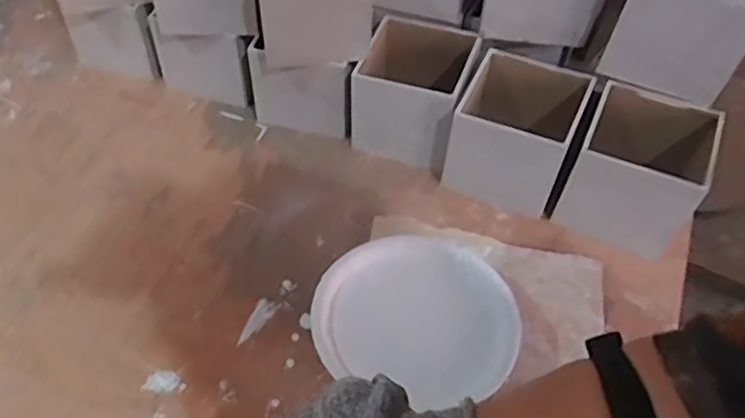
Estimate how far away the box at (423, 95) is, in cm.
72.8
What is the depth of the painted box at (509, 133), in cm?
67.2
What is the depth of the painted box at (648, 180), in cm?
63.6
